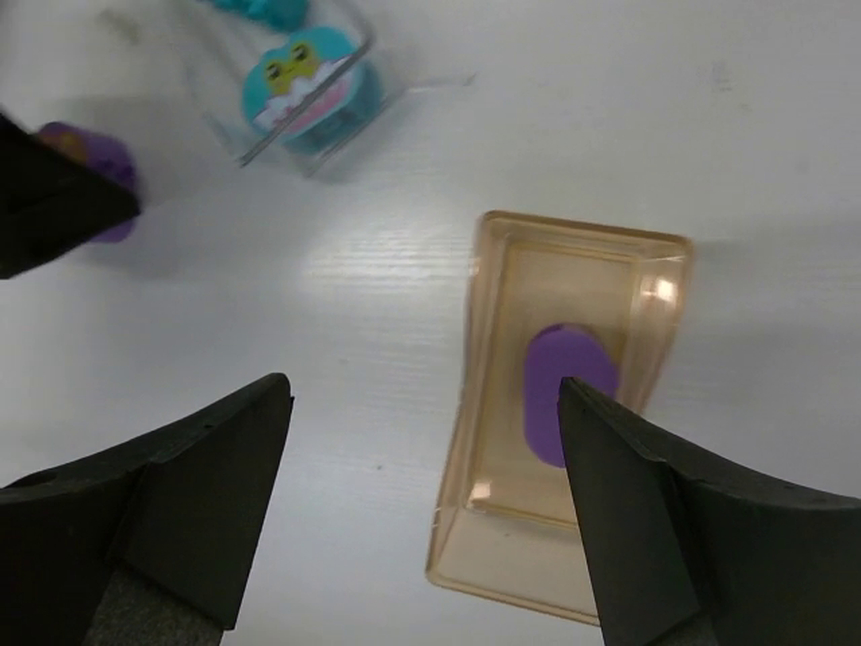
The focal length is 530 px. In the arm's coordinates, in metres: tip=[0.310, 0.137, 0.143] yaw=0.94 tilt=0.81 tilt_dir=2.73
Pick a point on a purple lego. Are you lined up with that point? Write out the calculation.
Purple lego: pixel (102, 154)
Going straight down, the gripper lands at: (488, 335)
Offset right in the image ≈ -0.208 m
Offset up in the image ≈ 0.097 m
Image right, in the arm's axes = (cos(yaw), sin(yaw)) = (cos(0.94), sin(0.94)) = (0.590, 0.808)
Image up, in the arm's axes = (-sin(yaw), cos(yaw)) = (-0.808, 0.590)
Move = offset right × image right + offset up × image up = -0.208 × (0.590, 0.808) + 0.097 × (-0.808, 0.590) = (-0.201, -0.111) m
Target = tip + move = (0.310, 0.137) + (-0.201, -0.111) = (0.109, 0.026) m
Distance to move = √((-0.201)² + (-0.111)²) = 0.230 m
Lined up (within 0.02 m)? 0.230 ≥ 0.02, so no
